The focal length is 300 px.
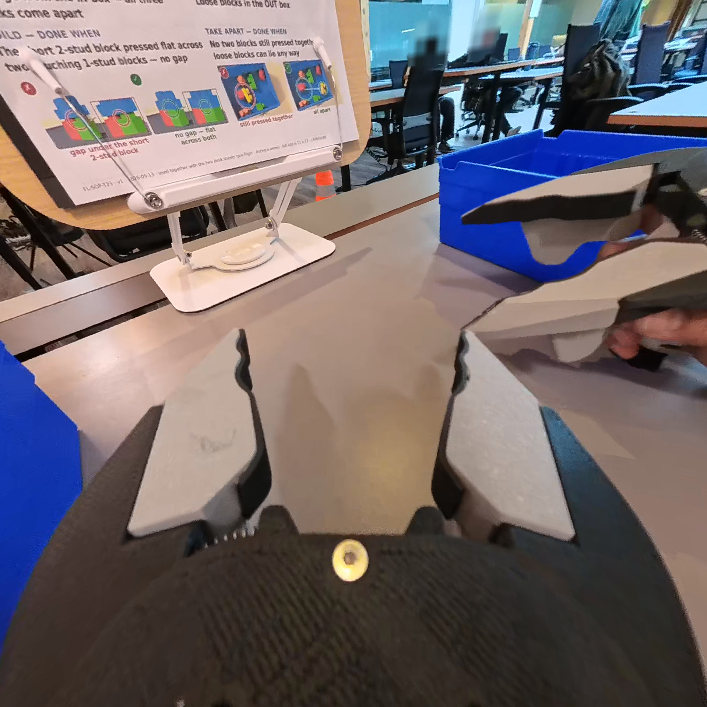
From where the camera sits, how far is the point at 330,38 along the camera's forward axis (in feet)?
0.955

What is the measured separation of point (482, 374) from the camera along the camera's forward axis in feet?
0.324

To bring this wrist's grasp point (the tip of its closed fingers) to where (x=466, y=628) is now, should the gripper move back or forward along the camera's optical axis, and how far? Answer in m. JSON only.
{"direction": "back", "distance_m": 0.110}

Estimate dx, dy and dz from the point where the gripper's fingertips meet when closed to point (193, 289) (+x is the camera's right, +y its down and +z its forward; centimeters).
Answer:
(-19.8, -6.4, 21.4)

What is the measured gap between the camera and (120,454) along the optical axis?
72mm

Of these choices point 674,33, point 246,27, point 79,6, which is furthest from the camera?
point 674,33

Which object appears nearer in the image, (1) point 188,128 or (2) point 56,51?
(2) point 56,51

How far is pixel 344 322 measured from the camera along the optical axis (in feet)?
0.990

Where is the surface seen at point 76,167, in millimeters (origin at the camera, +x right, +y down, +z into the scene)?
(-198, -133, 212)

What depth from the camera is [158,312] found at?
1.121 feet

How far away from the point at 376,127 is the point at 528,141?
392.4 centimetres

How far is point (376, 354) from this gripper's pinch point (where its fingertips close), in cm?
11.5

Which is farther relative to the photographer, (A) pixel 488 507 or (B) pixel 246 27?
(B) pixel 246 27

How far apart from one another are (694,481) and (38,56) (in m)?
0.467

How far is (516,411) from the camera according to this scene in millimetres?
84

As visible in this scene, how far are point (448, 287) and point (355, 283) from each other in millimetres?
107

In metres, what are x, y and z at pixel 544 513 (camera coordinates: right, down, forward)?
(0.039, 0.032, 0.060)

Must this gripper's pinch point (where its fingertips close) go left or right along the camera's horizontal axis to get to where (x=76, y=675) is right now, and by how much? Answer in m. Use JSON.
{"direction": "left", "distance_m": 0.036}

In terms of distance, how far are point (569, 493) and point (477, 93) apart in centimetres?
552.7

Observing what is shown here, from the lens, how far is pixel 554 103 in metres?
3.481

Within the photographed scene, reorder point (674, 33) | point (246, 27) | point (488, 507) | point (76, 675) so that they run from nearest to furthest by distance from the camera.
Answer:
point (76, 675), point (488, 507), point (246, 27), point (674, 33)

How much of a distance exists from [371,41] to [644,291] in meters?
6.909

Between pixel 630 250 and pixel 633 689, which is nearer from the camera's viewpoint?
pixel 633 689

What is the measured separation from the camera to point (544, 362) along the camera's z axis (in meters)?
0.243

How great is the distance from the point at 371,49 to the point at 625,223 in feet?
22.263

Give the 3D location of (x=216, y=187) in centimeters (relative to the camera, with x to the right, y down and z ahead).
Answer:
(-11.9, -14.4, 25.8)

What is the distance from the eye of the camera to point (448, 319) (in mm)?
292
